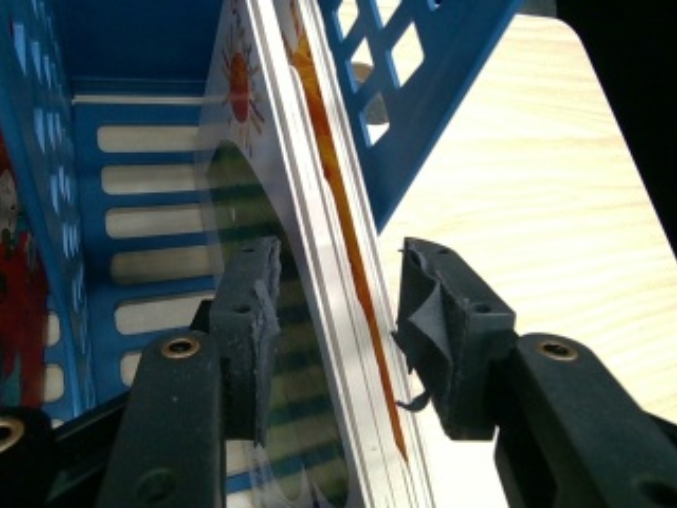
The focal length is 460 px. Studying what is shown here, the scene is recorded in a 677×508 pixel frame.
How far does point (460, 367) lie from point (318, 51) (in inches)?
3.46

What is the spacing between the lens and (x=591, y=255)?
0.354 m

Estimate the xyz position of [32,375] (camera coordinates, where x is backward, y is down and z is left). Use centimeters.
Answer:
(-17.7, 5.0, 12.5)

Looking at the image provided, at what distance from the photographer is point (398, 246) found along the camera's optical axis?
0.940ft

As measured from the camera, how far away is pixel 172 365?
66 millimetres

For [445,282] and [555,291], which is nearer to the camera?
[445,282]

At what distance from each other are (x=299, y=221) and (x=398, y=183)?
3.1cm

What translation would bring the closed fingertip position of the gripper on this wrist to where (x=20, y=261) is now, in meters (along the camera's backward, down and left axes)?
(-0.054, -0.005, 0.123)

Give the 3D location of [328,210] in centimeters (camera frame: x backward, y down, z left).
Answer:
(-10.2, -1.0, 0.2)

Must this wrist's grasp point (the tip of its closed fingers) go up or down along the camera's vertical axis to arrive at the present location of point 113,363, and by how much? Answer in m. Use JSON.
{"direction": "down", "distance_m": 0.042}

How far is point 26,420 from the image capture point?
0.057m

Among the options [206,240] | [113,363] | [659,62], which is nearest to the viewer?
[113,363]

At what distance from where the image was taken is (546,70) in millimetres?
403

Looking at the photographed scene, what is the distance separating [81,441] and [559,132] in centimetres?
40.6

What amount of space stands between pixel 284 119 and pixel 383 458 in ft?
0.249

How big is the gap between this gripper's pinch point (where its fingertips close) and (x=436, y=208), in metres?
0.208

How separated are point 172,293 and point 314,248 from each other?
14.7 centimetres

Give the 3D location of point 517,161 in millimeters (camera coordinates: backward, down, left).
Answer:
(-353, -68, -132)

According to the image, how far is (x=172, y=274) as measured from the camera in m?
0.224

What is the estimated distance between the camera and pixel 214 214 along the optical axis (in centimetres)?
21.1

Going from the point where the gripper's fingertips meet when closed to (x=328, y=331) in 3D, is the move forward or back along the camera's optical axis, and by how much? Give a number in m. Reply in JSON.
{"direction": "back", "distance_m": 0.021}

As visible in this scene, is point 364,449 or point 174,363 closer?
point 174,363

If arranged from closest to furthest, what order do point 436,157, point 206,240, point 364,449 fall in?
point 364,449, point 206,240, point 436,157

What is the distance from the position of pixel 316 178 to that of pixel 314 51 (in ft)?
0.128

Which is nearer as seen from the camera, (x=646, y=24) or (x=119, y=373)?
(x=119, y=373)

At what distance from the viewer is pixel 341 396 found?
9.0 cm

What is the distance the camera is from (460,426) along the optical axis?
8.2 centimetres
